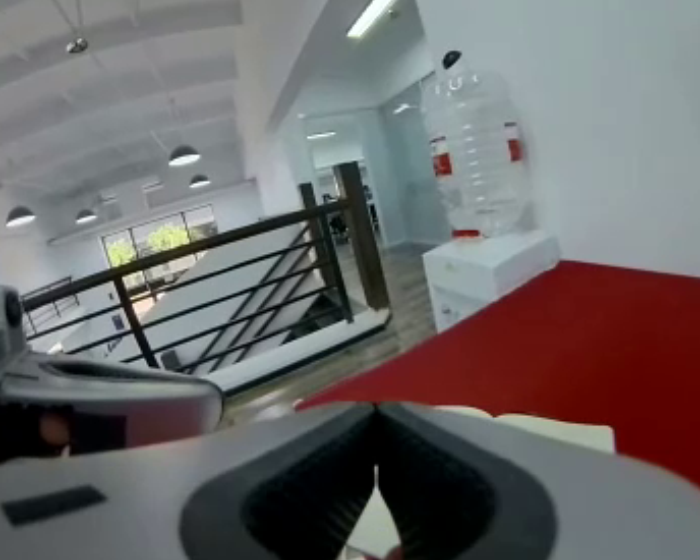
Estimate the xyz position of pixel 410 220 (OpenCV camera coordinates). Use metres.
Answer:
(1.059, -1.038, 5.267)

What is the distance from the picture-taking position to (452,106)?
0.700 m

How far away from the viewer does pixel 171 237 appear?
567.9cm

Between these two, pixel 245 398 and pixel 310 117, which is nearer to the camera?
pixel 245 398

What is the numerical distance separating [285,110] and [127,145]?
167.71 inches

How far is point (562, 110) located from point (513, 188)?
0.793ft

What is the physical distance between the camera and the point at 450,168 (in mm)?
749

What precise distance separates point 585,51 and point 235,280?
9.407ft

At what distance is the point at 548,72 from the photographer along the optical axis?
0.593 metres

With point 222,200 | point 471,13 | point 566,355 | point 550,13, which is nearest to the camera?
point 566,355

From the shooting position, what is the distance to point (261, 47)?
2.880m

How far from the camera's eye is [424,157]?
4371mm

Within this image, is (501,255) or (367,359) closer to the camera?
(501,255)

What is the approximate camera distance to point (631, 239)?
565mm

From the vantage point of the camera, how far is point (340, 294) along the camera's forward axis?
2338 mm

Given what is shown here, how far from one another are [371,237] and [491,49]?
1695mm

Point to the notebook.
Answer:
[556,432]

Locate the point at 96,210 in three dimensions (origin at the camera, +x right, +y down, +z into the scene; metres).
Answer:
(-5.215, -1.307, 5.220)
